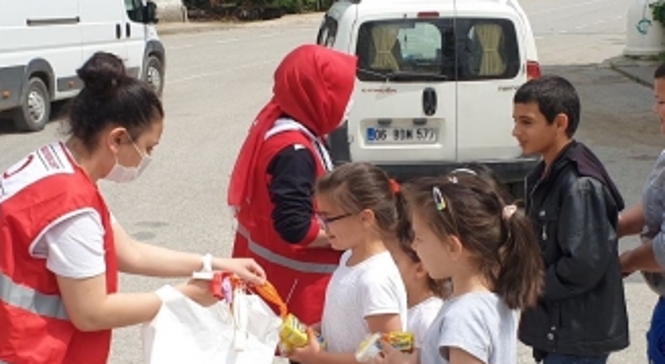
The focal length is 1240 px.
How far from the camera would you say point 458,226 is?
326cm

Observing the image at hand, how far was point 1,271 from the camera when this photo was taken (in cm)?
313

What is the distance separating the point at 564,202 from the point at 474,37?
613 centimetres

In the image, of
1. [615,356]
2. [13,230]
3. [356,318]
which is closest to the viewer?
[13,230]

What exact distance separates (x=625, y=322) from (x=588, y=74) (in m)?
19.4

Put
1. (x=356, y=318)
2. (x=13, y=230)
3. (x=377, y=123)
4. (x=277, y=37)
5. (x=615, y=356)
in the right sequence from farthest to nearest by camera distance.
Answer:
(x=277, y=37), (x=377, y=123), (x=615, y=356), (x=356, y=318), (x=13, y=230)

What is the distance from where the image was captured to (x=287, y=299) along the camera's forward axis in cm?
440

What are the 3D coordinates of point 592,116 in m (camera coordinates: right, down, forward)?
(3.51, -0.88, 16.79)

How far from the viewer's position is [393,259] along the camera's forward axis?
3846 millimetres

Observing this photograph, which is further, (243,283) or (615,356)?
(615,356)

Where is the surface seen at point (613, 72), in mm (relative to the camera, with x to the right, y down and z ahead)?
(5226, -2040, 23190)

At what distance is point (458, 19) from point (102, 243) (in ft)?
23.1

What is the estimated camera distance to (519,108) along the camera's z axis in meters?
4.08

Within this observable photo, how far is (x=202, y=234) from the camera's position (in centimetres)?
952

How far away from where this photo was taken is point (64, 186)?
317 cm

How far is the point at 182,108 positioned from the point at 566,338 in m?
14.3

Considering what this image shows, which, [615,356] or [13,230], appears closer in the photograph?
[13,230]

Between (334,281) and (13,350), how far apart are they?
3.70ft

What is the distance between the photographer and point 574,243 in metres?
3.92

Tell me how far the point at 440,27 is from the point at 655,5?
16883mm

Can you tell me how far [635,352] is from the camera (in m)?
6.73

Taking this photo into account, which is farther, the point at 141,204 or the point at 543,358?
the point at 141,204

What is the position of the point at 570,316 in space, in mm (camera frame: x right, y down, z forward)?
(767, 433, 3980)
